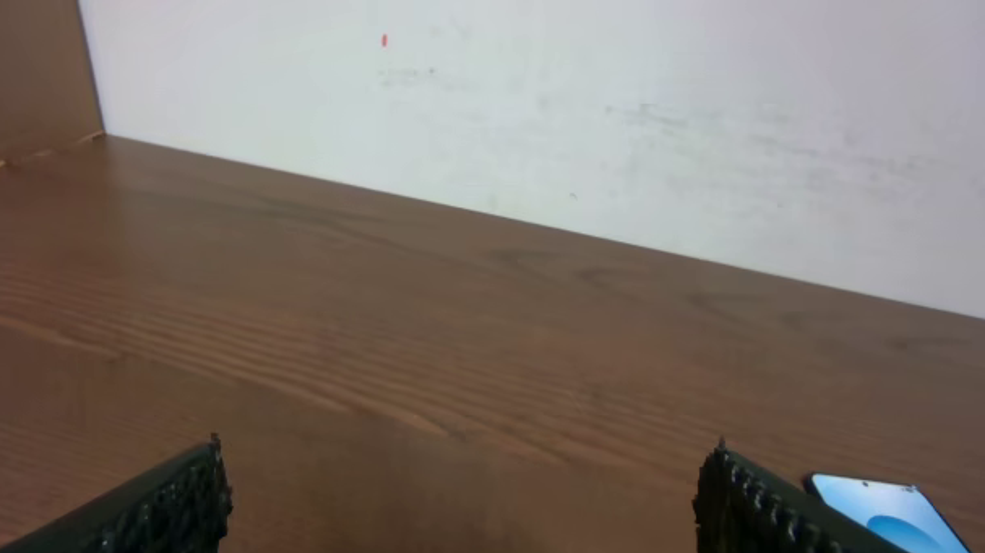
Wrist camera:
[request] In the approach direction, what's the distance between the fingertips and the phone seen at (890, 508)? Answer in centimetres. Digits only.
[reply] 15.5
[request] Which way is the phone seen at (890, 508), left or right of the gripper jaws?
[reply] right
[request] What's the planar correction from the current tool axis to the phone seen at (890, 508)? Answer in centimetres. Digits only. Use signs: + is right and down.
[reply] [25.4, 18.4]
